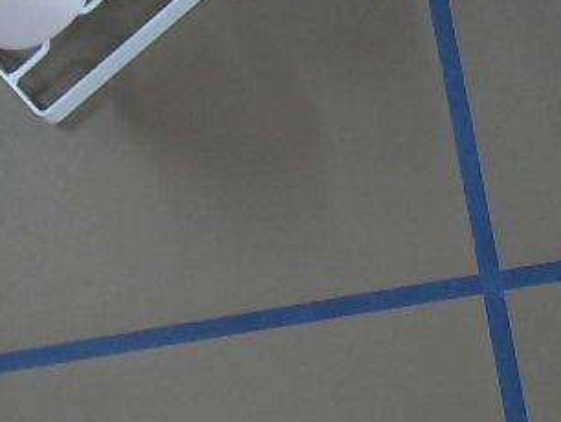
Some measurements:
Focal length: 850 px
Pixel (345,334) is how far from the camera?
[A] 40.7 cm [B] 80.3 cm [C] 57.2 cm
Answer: A
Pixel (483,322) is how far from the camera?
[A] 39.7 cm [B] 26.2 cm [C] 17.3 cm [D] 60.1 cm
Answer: A
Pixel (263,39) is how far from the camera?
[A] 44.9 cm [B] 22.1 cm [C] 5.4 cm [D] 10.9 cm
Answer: A
